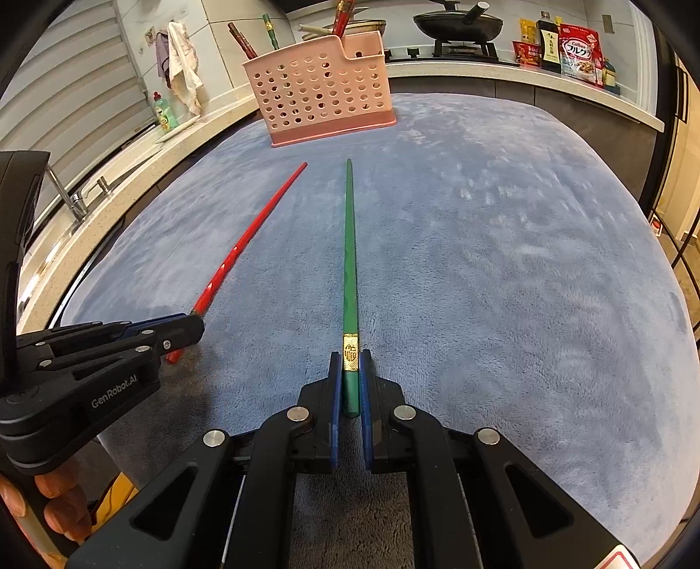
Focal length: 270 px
Between the spot at pixel x=205, y=290 and the spot at pixel x=401, y=138, which is further from where the shot was taken? Answer: the spot at pixel x=401, y=138
distance from camera to the spot at pixel x=163, y=244? Answer: approximately 9.7 in
How far back from the lens is the green chopstick at x=350, y=262? Answer: approximately 6.5 in
From where this photo was taken, how far away is the spot at pixel x=508, y=436? Answer: approximately 3.5 in
Length of the straight line joining the spot at pixel x=205, y=290 and the spot at pixel x=194, y=389? Answer: approximately 2.9 in
What distance separates the spot at pixel x=194, y=389 from the camera? Answer: approximately 5.2 in
Camera-to-spot at pixel x=216, y=382 range? Answer: approximately 5.3 in
